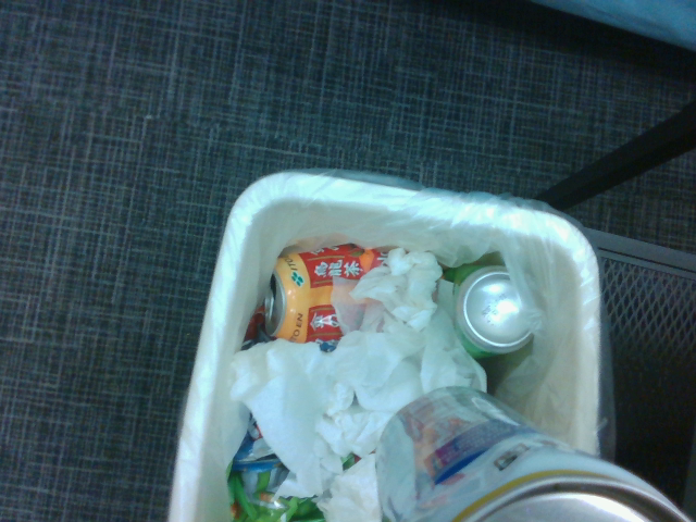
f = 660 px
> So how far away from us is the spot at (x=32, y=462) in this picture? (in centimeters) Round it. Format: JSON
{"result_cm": 71}
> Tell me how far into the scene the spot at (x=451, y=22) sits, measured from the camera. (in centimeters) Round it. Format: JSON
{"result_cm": 80}
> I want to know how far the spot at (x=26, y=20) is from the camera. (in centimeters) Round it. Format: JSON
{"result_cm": 76}
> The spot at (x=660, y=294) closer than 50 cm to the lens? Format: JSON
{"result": false}
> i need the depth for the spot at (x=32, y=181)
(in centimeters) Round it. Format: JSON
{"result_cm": 74}
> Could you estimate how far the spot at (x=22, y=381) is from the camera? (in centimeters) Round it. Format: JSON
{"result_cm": 72}
